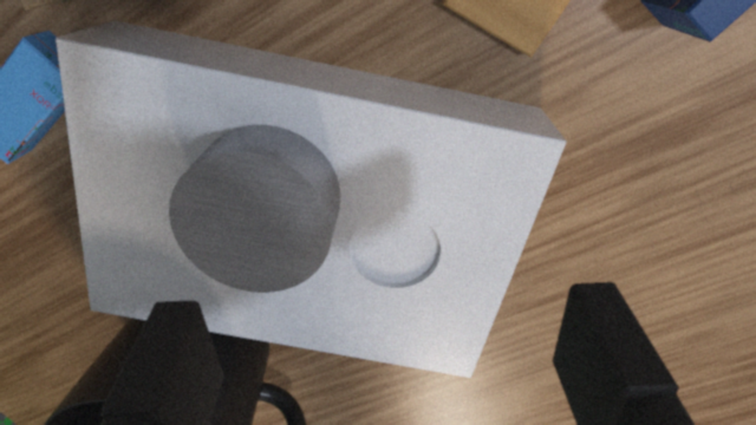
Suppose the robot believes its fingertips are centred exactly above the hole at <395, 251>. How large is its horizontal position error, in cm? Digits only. 3.8
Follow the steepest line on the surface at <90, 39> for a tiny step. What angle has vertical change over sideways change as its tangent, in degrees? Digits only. 88
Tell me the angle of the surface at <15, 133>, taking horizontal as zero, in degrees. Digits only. 0
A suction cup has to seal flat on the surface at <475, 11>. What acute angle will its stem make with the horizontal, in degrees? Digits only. 90
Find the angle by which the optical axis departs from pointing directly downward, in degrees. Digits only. 29
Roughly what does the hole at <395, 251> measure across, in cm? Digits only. 3.6
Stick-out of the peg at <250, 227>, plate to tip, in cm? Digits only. 2.5
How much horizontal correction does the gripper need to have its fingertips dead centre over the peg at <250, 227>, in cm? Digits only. 4.9
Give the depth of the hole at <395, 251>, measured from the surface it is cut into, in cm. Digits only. 0.3
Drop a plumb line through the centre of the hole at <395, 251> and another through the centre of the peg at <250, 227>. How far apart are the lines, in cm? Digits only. 5.4
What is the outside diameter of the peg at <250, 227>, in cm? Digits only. 5.4
